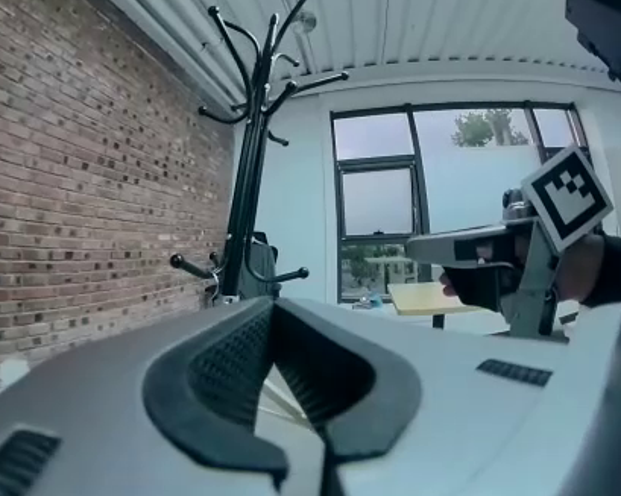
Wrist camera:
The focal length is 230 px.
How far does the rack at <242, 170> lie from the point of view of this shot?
40.2 centimetres

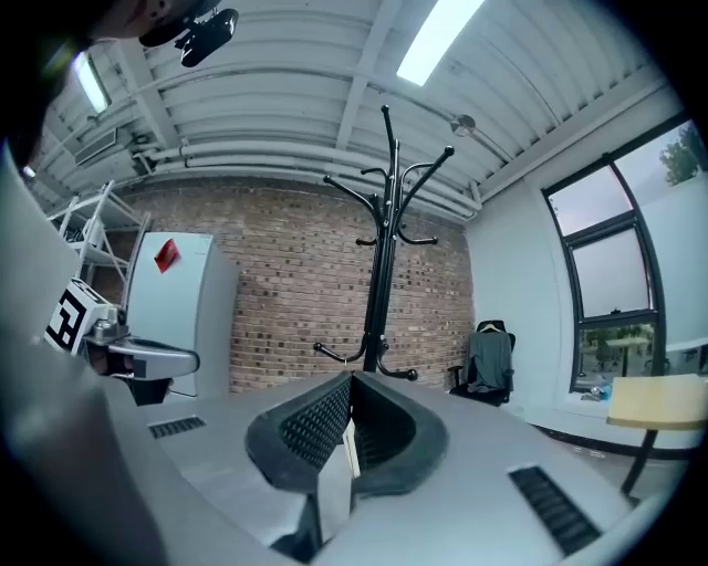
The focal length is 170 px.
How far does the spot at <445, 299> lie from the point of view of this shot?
177.2 centimetres

